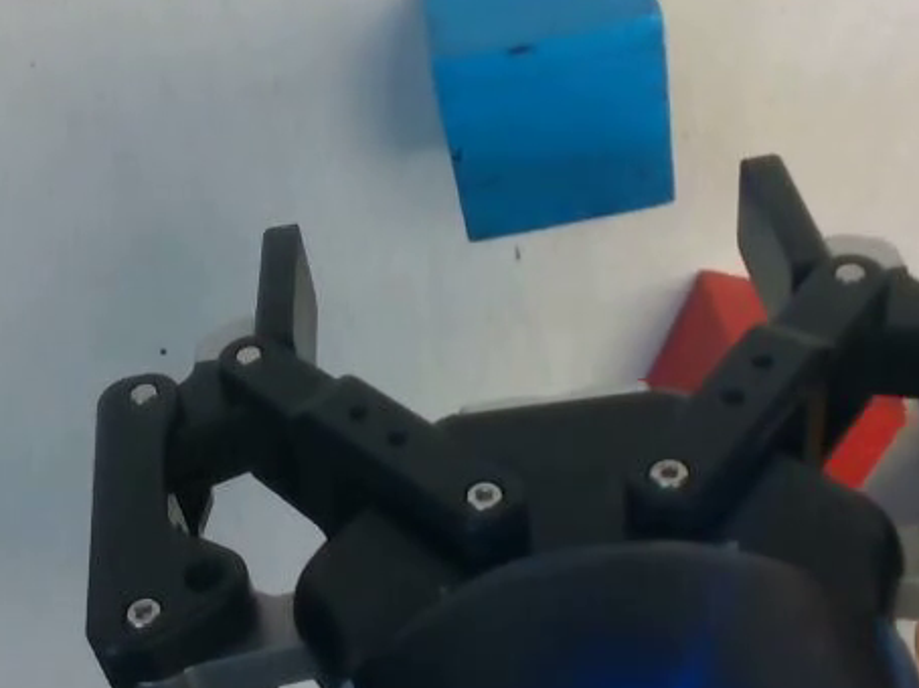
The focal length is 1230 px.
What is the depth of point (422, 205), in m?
0.35
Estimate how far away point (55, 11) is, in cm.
31.4
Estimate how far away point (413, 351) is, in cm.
38.5
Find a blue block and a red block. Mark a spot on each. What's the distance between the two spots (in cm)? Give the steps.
Blue block: at (549, 79), depth ≈ 27.1 cm
Red block: at (711, 338), depth ≈ 34.7 cm
Offset across the image ≈ 7.9 cm
Depth offset = 34.7 - 27.1 = 7.6 cm
Straight-line distance = sqrt(offset across the image^2 + depth offset^2) = sqrt(7.9^2 + 7.6^2) = 11.0 cm
